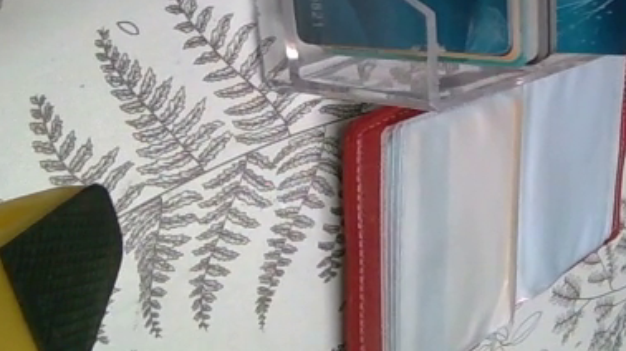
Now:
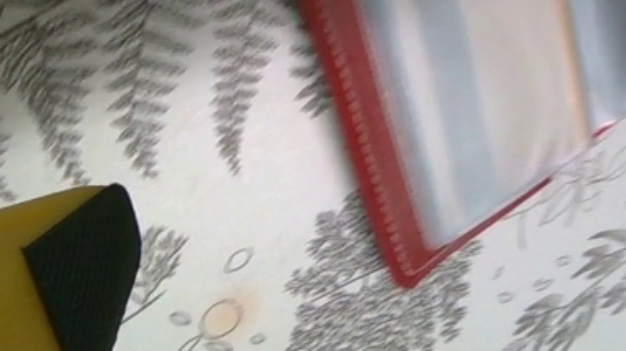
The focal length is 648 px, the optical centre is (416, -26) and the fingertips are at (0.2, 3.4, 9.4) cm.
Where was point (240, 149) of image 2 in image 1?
[269, 308]
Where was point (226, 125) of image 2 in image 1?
[265, 286]
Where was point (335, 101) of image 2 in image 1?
[342, 270]
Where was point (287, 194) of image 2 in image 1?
[292, 347]
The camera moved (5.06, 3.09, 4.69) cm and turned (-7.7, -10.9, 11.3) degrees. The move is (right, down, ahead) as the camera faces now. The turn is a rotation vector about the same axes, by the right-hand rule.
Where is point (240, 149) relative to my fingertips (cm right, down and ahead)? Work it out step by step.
In image 1: (269, 308)
Lens distortion: small
Without the rotation = (269, 308) rotated by (7.7, 10.9, -11.3) degrees = (454, 209)
Parallax in x = 454 - 240 = 214 px
Pixels from centre = 454 - 416 = 38 px
Depth = (focal length · move right - pixels from centre · move ahead) / parallax = (648 · 5.06 - 38 · 4.69) / 214 = (3278.88 - 178.22) / 214 = 3100.66 / 214 = 14.5 cm
Right of the camera = (x - centre x) · depth / focal length = (240 - 416) · 14.5 / 648 = -3.9 cm
Down from the camera = (y - centre y) · depth / focal length = (149 - (-26)) · 14.5 / 648 = 3.9 cm
From the fingertips = (right, down, depth) - fingertips = (-3.9, 3.9, 14.5) - (0.2, 3.4, 9.4) = (-4.1, 0.5, 5.1) cm
Is that point where the fingertips would close? no
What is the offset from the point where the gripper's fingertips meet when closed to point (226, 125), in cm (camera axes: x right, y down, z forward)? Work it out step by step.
In image 1: (265, 286)
Lens distortion: small
Without the rotation = (265, 286) rotated by (7.7, 10.9, -11.3) degrees = (446, 191)
Parallax in x = 446 - 226 = 220 px
Pixels from centre = 446 - 416 = 30 px
Depth = (focal length · move right - pixels from centre · move ahead) / parallax = (648 · 5.06 - 30 · 4.69) / 220 = (3278.88 - 140.7) / 220 = 3138.18 / 220 = 14.3 cm
Right of the camera = (x - centre x) · depth / focal length = (226 - 416) · 14.3 / 648 = -4.2 cm
Down from the camera = (y - centre y) · depth / focal length = (125 - (-26)) · 14.3 / 648 = 3.3 cm
From the fingertips = (right, down, depth) - fingertips = (-4.2, 3.3, 14.3) - (0.2, 3.4, 9.4) = (-4.4, -0.1, 4.9) cm
Is that point where the fingertips would close? no
